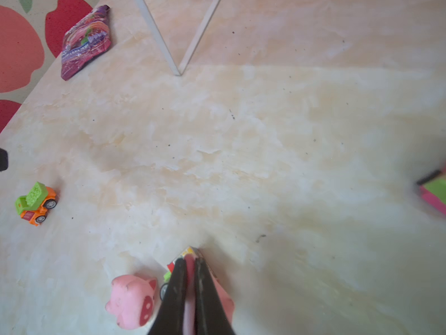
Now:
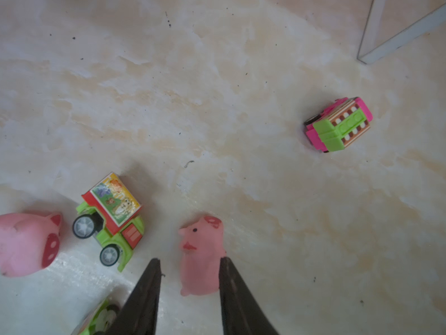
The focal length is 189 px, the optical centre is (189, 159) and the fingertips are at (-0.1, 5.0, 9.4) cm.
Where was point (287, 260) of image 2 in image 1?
out of view
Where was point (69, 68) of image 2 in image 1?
[166, 165]
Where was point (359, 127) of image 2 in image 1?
out of view
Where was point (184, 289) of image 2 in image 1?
out of view
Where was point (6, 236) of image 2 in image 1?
[121, 293]
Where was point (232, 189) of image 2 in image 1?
[317, 270]
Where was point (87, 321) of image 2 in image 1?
out of view
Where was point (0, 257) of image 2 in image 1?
[117, 309]
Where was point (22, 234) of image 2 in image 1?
[130, 293]
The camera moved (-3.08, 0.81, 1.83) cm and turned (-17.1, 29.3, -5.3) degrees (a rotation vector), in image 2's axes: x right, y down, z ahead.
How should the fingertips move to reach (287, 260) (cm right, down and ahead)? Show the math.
Match in image 1: out of view, so can't triangulate
Depth by eye ≈ 15.4 cm
Right of the camera ≈ 8.0 cm
Down from the camera ≈ 7.7 cm
Offset = (right, down, depth) - fingertips = (8.0, 7.7, 15.4) - (-0.1, 5.0, 9.4) = (8.1, 2.7, 6.0) cm
If I closed now, would that point be between the fingertips? no
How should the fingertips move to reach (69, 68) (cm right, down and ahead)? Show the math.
Match in image 1: (166, 165)
Lens distortion: small, but non-square pixels can throw off triangulation
Depth by eye ≈ 15.2 cm
Right of the camera ≈ -9.7 cm
Down from the camera ≈ -6.9 cm
Offset = (right, down, depth) - fingertips = (-9.7, -6.9, 15.2) - (-0.1, 5.0, 9.4) = (-9.6, -11.9, 5.8) cm
If I closed now, would that point be between the fingertips? no
